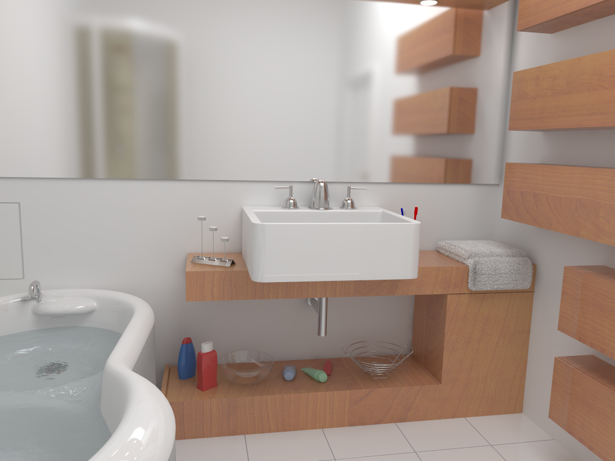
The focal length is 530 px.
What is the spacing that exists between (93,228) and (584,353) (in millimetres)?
2090

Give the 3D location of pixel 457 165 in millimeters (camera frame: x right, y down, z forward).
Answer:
(735, -316, 2603)

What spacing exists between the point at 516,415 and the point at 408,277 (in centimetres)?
97

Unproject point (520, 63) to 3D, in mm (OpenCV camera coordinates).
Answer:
(995, -782, 2490)

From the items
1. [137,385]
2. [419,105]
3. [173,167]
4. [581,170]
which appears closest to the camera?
[137,385]

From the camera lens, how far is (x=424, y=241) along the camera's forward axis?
2.64 meters

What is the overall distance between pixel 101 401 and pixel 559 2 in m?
2.07

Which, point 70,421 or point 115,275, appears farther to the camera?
point 115,275

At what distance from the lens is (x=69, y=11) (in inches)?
85.3

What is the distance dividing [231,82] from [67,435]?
1541 mm

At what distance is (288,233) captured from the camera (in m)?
1.94

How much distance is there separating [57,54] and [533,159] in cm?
209

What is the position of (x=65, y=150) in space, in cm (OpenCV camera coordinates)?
(-102, -34, 225)

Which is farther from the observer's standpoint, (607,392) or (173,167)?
(173,167)

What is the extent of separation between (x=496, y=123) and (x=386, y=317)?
1097 millimetres

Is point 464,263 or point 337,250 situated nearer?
point 337,250

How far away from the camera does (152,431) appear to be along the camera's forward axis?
3.44 feet

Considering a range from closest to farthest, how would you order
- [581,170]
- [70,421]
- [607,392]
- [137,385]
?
1. [137,385]
2. [70,421]
3. [607,392]
4. [581,170]

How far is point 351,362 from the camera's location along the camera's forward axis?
8.49 feet

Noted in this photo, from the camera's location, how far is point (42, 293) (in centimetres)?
223

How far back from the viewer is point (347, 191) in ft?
8.03

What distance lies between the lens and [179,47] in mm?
2271

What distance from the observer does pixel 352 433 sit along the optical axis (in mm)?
2267
